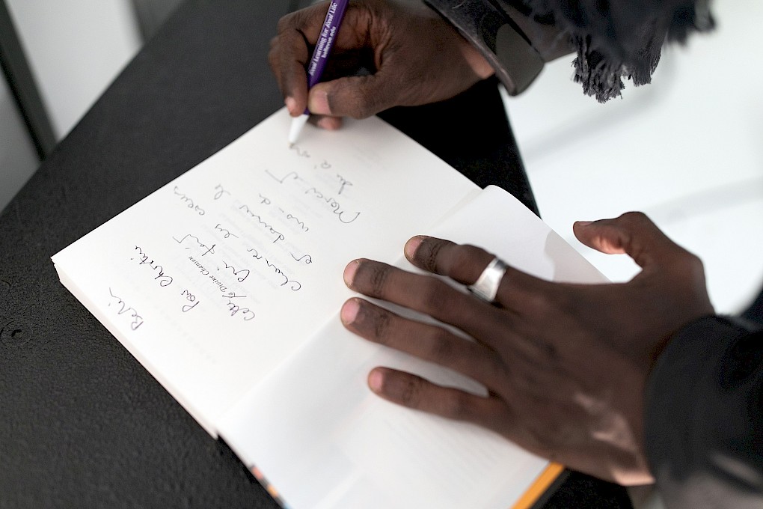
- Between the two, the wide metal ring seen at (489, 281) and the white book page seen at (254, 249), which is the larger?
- the white book page
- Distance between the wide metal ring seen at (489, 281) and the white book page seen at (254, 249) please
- 0.128m
